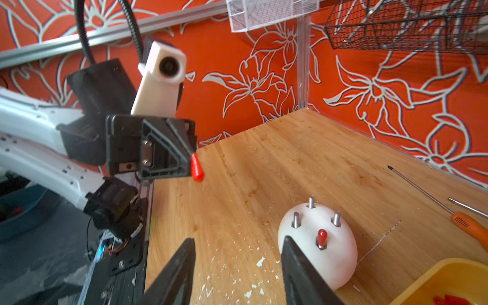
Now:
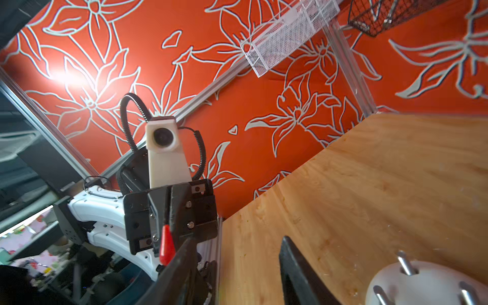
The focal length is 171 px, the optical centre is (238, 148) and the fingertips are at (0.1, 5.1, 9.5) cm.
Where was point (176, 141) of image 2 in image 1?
[180, 77]
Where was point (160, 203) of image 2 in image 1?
[168, 133]
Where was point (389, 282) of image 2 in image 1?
[298, 212]
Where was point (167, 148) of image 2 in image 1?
[169, 80]
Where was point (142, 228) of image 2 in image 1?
[126, 153]
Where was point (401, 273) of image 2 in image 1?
[306, 207]
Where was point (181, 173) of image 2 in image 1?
[168, 108]
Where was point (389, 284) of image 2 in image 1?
[300, 212]
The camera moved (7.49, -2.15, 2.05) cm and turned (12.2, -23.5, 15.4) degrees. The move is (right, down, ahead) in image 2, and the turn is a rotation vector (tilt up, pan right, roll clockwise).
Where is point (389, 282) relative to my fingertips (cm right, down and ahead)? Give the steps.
Same point in image 1: (298, 212)
Lens distortion: small, but non-square pixels can throw off triangulation
Depth by eye ≈ 17.6 cm
Right of the camera ≈ 15.6 cm
Down from the camera ≈ 12.8 cm
Offset = (right, down, depth) - fingertips = (15.6, 12.8, 17.6) - (0.1, 5.1, 9.5) = (15.5, 7.7, 8.1) cm
Would closing now pinch that exact spot? no
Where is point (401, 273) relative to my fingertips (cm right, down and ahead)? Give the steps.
Same point in image 1: (306, 207)
Lens distortion: small, but non-square pixels can throw off triangulation
Depth by eye ≈ 17.2 cm
Right of the camera ≈ 16.4 cm
Down from the camera ≈ 11.8 cm
Offset = (right, down, depth) - fingertips = (16.4, 11.8, 17.2) - (0.1, 5.1, 9.5) = (16.3, 6.7, 7.7) cm
Would closing now pinch that exact spot? no
